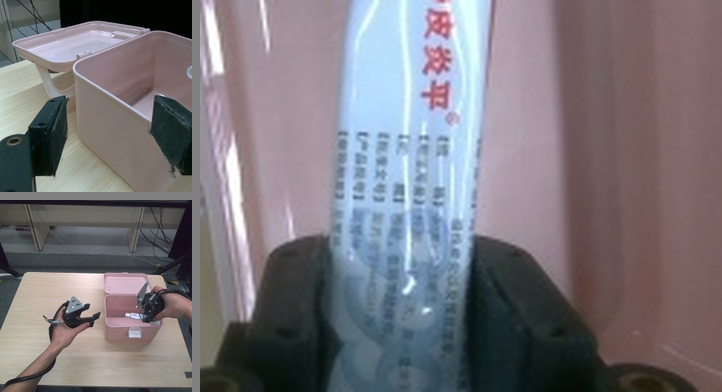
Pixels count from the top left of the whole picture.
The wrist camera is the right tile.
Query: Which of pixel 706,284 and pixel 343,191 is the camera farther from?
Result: Seen from the camera, of pixel 706,284 and pixel 343,191 the further one is pixel 706,284.
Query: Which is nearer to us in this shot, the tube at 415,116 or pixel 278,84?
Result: Weighing the tube at 415,116 against pixel 278,84 for camera distance, the nearer is the tube at 415,116.
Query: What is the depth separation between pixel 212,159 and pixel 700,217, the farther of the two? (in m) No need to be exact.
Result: Pixel 700,217 is more remote from the camera than pixel 212,159 by 0.12 m.
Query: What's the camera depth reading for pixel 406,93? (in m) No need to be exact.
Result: In this image, the depth of pixel 406,93 is roughly 0.08 m.
